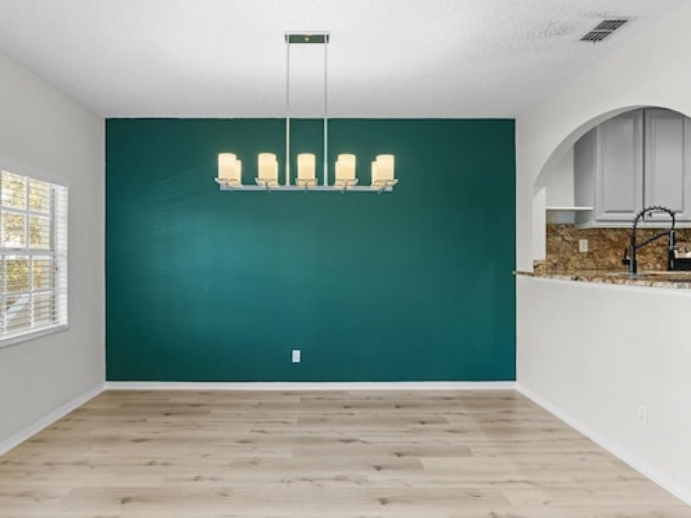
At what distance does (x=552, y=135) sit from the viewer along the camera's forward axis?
4.45 metres

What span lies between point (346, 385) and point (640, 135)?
336 centimetres

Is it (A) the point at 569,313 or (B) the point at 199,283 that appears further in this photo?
(B) the point at 199,283

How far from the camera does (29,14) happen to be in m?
2.81

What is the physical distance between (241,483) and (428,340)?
264 cm

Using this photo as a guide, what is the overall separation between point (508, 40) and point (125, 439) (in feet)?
12.0

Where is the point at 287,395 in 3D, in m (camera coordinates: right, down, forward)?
(-0.54, 1.25, 4.98)

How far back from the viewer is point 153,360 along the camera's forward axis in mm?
5111

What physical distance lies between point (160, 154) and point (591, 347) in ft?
13.2

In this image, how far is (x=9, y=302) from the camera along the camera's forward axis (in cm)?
355

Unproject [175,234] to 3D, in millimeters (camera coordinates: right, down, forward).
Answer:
(-1627, -240, 5076)

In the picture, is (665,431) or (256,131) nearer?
(665,431)

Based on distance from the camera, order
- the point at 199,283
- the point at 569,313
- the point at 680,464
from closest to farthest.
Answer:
the point at 680,464 → the point at 569,313 → the point at 199,283

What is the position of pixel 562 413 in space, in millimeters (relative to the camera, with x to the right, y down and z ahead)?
(1686, 1202, 4373)

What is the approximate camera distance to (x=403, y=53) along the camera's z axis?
139 inches

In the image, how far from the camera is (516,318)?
209 inches

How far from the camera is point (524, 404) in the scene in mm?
4784

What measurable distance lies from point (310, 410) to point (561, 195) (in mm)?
2905

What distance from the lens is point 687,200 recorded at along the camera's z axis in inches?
185

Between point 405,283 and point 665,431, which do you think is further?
point 405,283

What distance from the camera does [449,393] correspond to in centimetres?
510

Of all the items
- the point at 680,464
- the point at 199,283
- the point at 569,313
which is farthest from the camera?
the point at 199,283

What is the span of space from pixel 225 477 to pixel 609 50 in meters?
3.56
